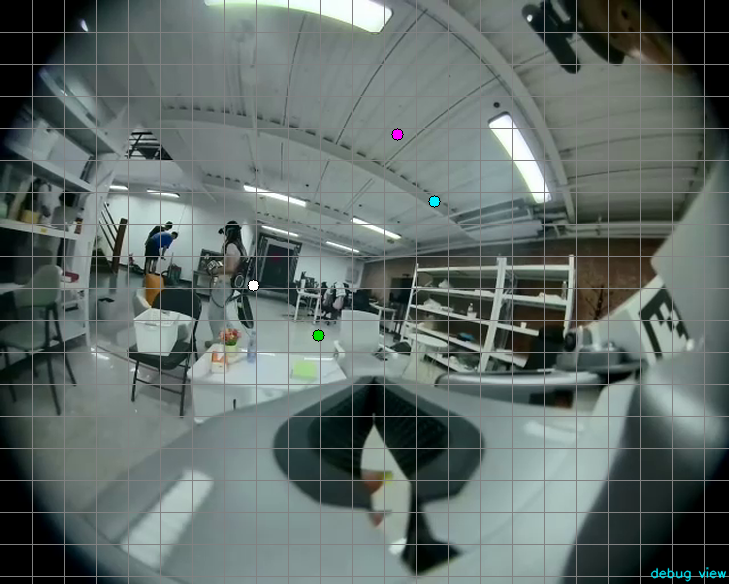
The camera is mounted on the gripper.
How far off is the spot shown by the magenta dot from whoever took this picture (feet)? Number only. 5.1
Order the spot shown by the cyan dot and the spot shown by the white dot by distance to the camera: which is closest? spot shown by the cyan dot
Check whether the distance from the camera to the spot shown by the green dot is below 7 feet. no
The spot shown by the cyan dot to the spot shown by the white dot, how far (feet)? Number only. 18.8
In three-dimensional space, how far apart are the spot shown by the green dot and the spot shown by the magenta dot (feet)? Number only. 11.7
